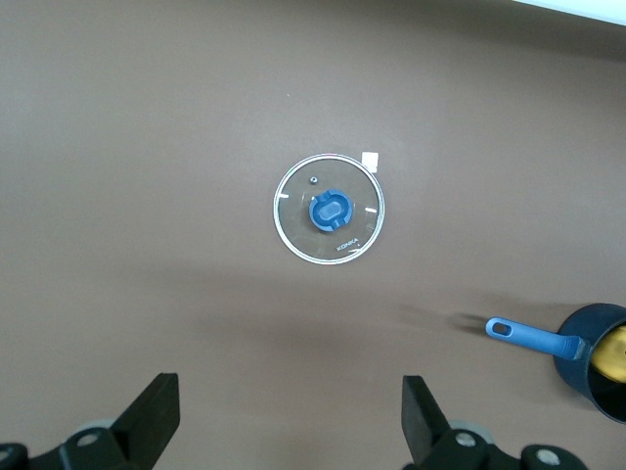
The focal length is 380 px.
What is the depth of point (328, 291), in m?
0.605
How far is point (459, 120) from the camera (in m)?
0.585
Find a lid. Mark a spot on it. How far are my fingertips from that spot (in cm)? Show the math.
Where the fingertips would meet: at (292, 382), depth ≈ 16.4 cm
Lid: at (330, 210), depth ≈ 54.0 cm
Ahead = object depth - fingertip depth = 54.0 - 16.4 = 37.6 cm
Right of the fingertips ≈ 3.0 cm
Down from the fingertips ≈ -10.4 cm
Straight-line distance = sqrt(ahead^2 + right^2 + down^2) = sqrt(37.6^2 + 3.0^2 + (-10.4)^2) = 39.1 cm
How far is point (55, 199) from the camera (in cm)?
57.2
